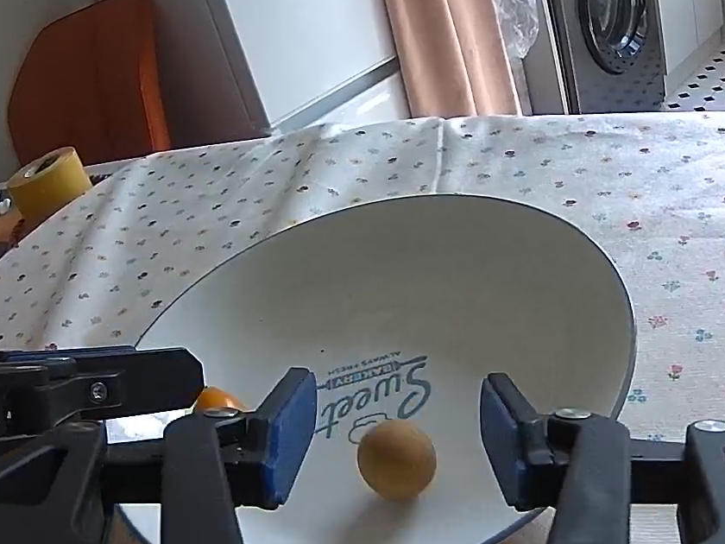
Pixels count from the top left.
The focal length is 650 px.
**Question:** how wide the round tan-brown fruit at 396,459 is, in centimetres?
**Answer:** Around 2.6 cm across.

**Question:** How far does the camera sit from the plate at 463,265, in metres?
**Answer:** Estimated at 0.289 m.

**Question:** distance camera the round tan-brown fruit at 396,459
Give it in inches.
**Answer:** It's about 7.7 in away.

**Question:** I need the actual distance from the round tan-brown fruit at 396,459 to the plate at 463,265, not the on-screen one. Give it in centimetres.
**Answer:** About 11.4 cm apart.

